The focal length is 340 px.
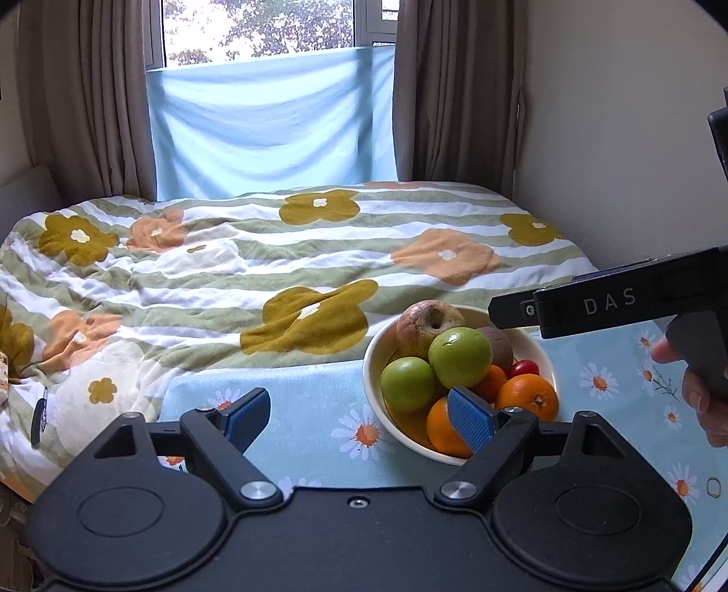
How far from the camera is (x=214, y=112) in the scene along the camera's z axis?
1187 millimetres

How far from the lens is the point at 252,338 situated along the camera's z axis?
65.0cm

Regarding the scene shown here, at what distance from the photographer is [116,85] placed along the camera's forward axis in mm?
852

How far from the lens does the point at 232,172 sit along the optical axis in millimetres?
1375

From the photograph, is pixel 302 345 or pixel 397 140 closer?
pixel 302 345

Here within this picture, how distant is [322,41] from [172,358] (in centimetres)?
138.4

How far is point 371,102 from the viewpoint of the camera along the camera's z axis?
1298mm

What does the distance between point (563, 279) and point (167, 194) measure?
1.633m

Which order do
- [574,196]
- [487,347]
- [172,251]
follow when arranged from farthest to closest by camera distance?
[574,196]
[172,251]
[487,347]

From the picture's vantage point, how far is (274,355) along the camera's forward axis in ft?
1.963

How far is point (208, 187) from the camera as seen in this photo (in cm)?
139.2

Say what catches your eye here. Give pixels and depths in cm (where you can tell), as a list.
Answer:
- small red tomato (523, 367)
- flowered striped quilt (273, 255): 88.5 cm
- wrinkled brownish apple (426, 324): 32.0 cm
- light blue daisy cloth (317, 410): 32.3 cm
- dark brown fruit (498, 346)
- cream bowl (371, 364): 32.4 cm

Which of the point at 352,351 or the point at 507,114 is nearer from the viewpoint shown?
the point at 352,351

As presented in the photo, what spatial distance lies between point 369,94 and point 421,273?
1.004 m

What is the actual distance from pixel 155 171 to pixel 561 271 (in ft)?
5.381

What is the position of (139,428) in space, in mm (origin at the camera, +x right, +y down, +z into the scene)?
(-64, 33, 80)

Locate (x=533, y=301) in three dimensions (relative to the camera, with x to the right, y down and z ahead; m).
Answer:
(0.087, -0.007, 0.152)

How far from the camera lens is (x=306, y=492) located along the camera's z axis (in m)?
0.062
